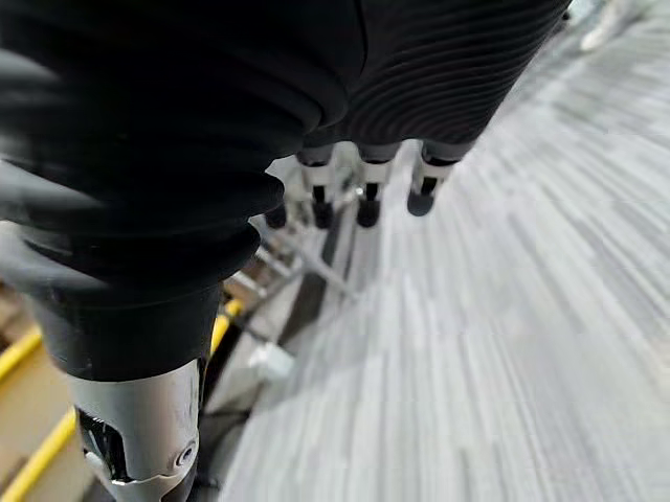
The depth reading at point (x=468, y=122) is 96mm.
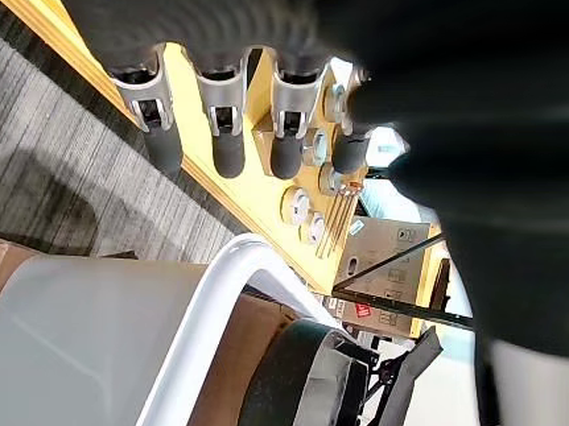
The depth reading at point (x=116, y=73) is 106mm.
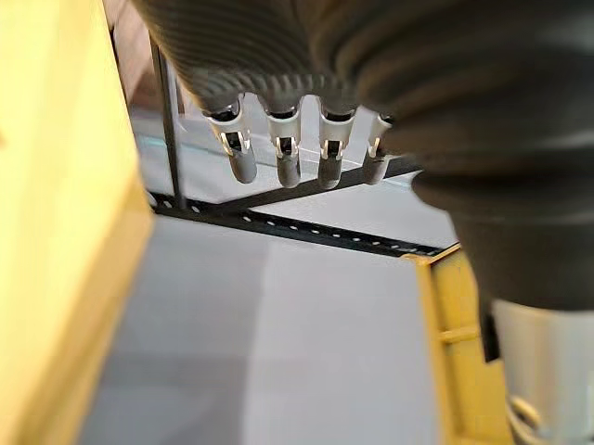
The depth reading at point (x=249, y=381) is 717mm.
